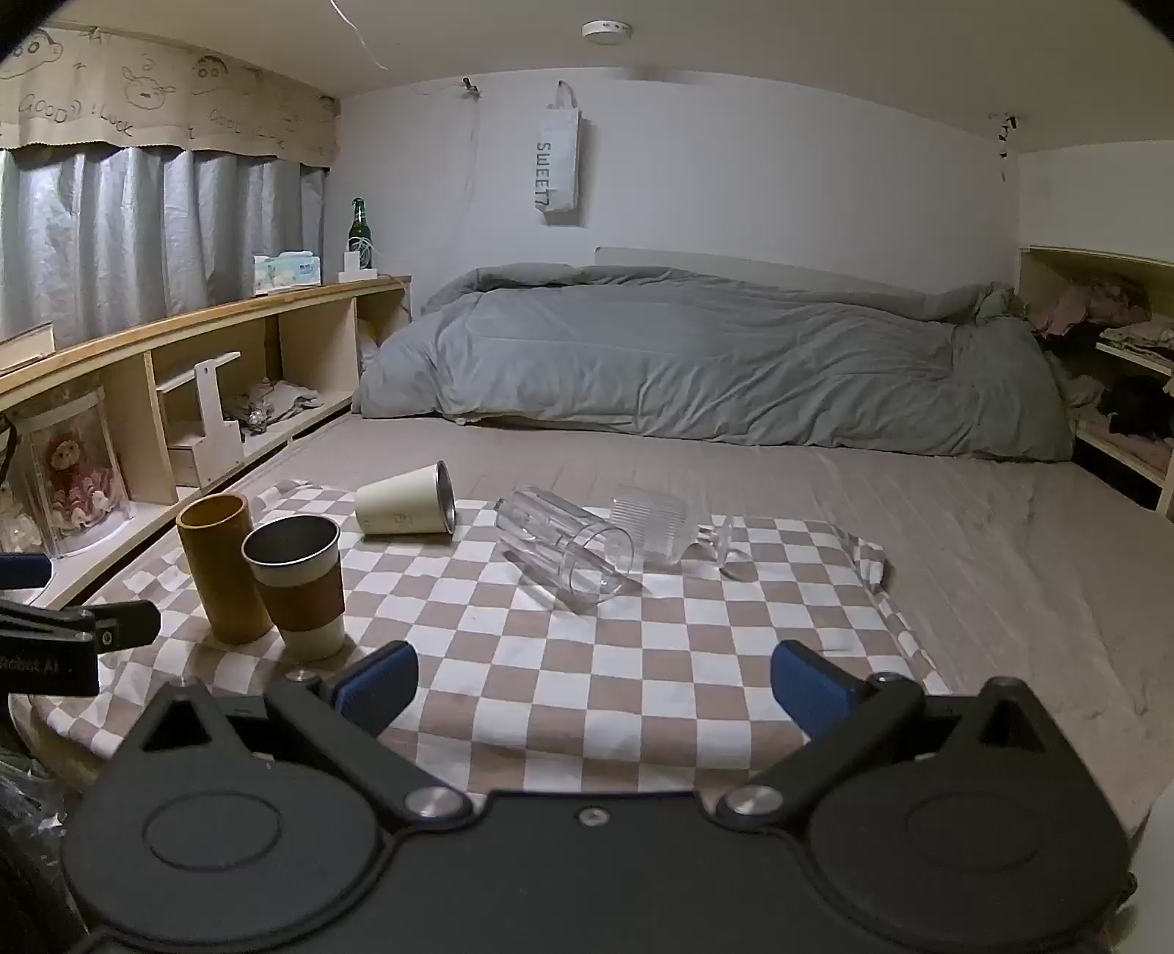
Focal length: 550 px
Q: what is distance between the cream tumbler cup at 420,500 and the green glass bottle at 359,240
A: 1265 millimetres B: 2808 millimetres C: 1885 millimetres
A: A: 1265 millimetres
